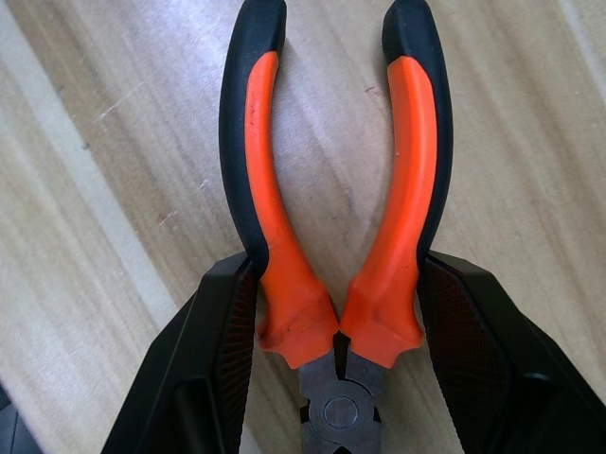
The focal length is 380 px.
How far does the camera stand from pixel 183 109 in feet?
0.348

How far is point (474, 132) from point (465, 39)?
0.028m

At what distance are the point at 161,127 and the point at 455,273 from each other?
0.086 meters

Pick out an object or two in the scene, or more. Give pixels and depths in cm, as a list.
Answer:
- orange-and-black pliers (382, 250): 9.5 cm

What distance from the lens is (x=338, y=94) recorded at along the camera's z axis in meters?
0.107

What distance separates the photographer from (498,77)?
0.111 m

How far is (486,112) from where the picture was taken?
0.111 m

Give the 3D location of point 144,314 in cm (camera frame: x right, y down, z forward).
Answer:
(-4.5, 2.5, 10.8)

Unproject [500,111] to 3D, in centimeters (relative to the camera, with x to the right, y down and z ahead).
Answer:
(6.2, -3.6, 11.2)

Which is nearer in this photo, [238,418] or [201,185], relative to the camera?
[238,418]

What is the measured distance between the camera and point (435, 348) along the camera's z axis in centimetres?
8.8

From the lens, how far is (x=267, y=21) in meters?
0.089

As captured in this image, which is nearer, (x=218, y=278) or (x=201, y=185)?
(x=218, y=278)

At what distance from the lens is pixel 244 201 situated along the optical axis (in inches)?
3.60

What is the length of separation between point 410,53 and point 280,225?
5.3 centimetres

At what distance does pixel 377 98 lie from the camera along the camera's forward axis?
0.108 meters

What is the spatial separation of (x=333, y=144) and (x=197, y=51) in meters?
0.048
